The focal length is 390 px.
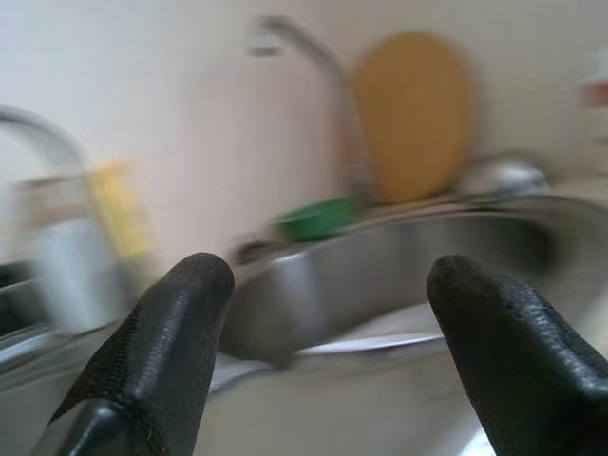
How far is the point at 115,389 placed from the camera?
56mm

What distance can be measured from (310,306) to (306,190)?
0.27 meters

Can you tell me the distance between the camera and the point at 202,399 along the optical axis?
0.08 m

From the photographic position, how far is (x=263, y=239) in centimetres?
67.0

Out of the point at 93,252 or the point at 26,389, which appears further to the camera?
the point at 93,252

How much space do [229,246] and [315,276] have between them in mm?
152

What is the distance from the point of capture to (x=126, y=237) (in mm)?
495

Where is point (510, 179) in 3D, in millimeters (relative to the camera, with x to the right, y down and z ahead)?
(268, -63, 499)

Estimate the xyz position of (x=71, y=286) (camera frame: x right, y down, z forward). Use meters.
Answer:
(-0.273, 0.069, 0.450)

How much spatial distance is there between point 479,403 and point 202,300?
2.41 inches

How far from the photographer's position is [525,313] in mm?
67

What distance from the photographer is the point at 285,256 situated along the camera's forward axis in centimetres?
58.5

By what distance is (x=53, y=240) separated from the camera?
448mm

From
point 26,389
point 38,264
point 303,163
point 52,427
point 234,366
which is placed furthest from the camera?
point 303,163

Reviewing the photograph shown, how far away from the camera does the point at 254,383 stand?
0.24 meters

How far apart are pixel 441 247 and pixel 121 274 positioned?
41.9 centimetres

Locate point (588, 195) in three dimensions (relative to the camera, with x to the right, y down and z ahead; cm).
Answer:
(29.9, -3.4, 40.2)

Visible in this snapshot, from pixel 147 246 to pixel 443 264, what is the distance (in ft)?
1.57

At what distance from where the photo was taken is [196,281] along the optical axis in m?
0.08

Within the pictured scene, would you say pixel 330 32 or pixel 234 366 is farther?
pixel 330 32

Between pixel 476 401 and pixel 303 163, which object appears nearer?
pixel 476 401

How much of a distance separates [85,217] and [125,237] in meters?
0.05

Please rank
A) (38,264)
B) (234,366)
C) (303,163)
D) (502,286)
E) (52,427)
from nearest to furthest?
(52,427)
(502,286)
(234,366)
(38,264)
(303,163)
